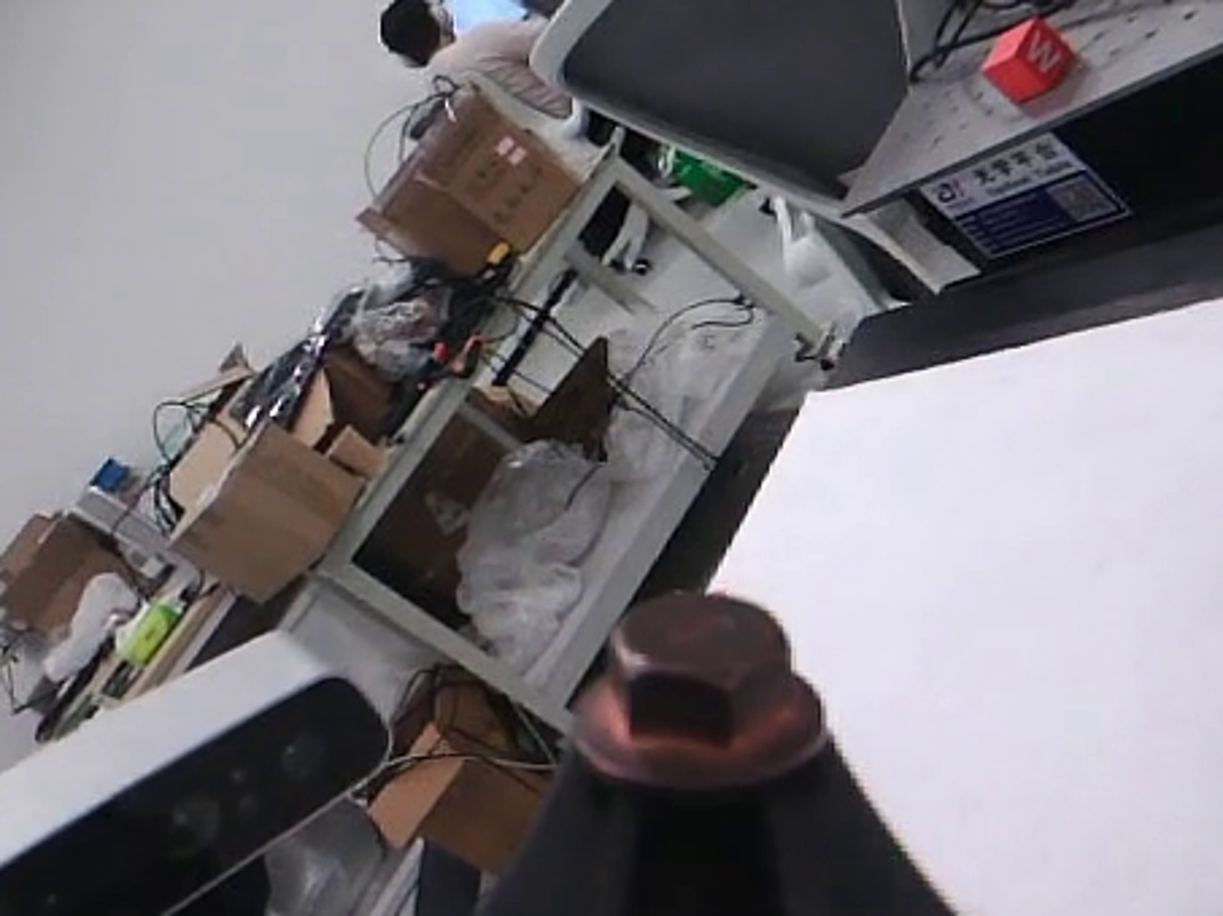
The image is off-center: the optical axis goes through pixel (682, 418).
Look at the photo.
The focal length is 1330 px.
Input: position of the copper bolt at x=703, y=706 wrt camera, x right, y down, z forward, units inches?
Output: (0.0, 0.9, 4.0)
